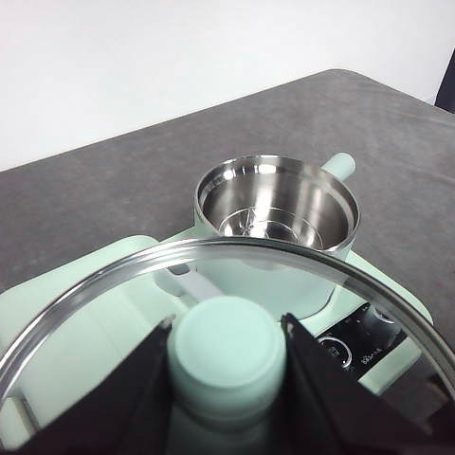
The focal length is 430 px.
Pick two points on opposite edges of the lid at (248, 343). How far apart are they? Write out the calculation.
Actual size ≈ 14.5 cm
Edge pixels: (7, 345), (446, 343)
Apparent size = √((446 − 7)² + (345 − 343)²) = 439 px
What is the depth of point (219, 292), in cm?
35.1
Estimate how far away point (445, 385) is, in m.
0.14
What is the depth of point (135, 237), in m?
0.45
